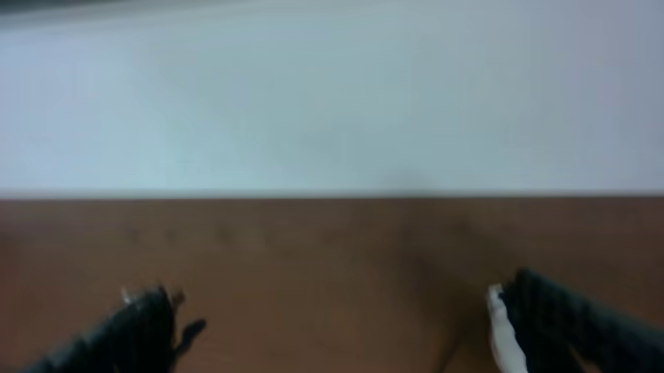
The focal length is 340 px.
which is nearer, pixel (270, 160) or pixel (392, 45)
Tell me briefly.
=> Pixel (392, 45) is closest.
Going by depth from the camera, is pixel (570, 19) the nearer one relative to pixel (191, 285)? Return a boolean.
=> True
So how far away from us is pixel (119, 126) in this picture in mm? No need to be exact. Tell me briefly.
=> I'd say 618 millimeters.
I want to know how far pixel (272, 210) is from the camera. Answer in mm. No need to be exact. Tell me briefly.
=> It's about 656 millimeters away.
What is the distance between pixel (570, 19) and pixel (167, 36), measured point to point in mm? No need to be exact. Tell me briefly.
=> approx 541 millimeters
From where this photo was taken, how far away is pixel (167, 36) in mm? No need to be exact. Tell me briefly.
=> I'd estimate 491 millimeters.
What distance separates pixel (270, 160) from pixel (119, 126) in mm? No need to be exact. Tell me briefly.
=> It comes to 284 millimeters.
